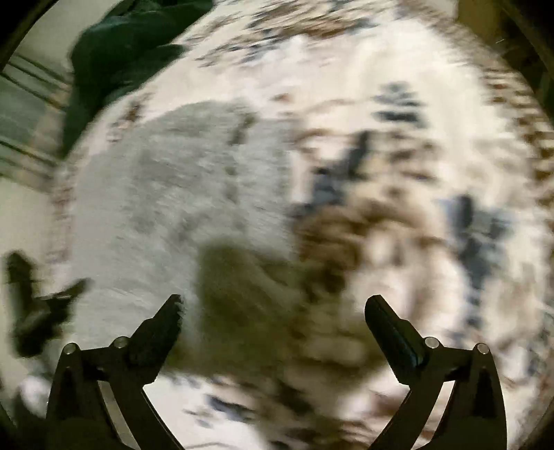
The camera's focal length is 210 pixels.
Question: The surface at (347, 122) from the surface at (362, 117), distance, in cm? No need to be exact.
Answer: About 2 cm.

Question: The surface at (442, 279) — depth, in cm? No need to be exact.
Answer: About 14 cm.

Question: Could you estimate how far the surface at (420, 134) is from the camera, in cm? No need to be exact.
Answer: About 17 cm.

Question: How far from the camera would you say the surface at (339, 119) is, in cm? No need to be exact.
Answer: About 20 cm.

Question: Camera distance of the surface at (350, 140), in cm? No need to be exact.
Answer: About 19 cm.

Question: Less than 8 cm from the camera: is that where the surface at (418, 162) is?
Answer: No.

